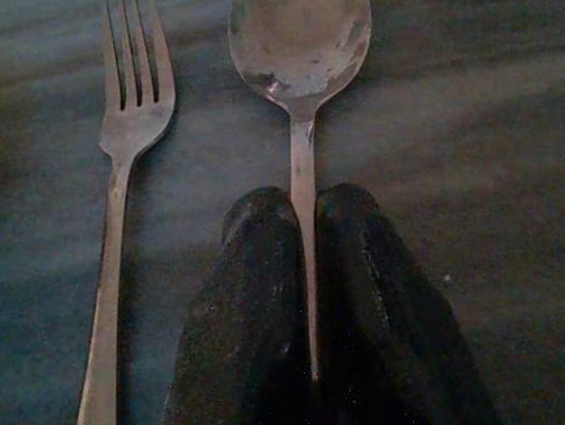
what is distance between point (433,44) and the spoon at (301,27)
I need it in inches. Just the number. 1.4
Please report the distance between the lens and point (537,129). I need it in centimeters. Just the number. 9.8
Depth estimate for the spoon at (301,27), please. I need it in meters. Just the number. 0.125
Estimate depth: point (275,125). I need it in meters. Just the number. 0.112
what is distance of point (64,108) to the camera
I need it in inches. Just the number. 5.0
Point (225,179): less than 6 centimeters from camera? No
